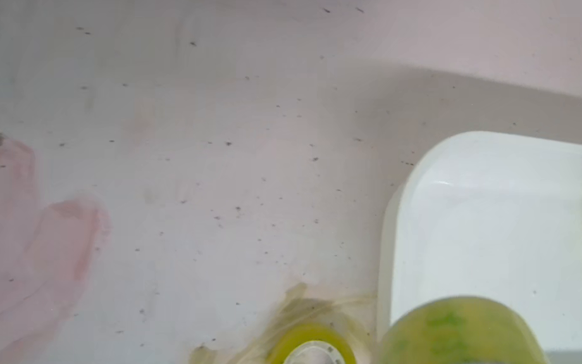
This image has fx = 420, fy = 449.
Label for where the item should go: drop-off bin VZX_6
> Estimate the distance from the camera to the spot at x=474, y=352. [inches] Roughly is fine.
It's 3 inches away.
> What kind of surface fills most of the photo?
A pale, flat surface
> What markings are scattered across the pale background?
Small dark specks and short flecks are scattered across it.
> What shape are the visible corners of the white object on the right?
Rounded
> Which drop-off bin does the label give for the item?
The label gives drop-off bin VZX_6.
